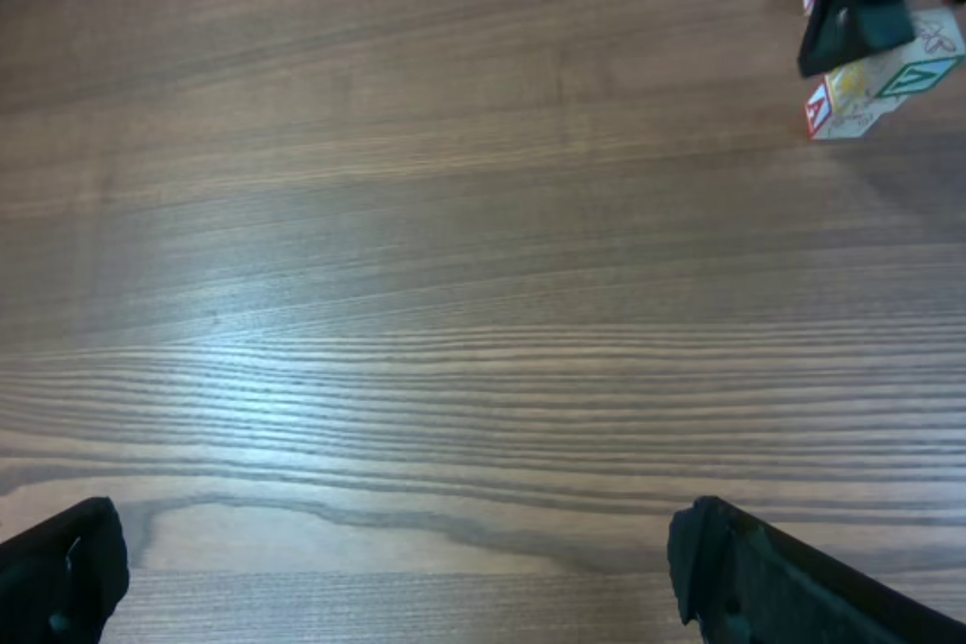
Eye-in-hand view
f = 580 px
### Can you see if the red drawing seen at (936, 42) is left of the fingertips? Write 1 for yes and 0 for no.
0

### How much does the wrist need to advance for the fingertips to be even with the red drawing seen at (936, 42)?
26.7 cm.

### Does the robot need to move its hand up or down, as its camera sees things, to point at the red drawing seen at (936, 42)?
Up.

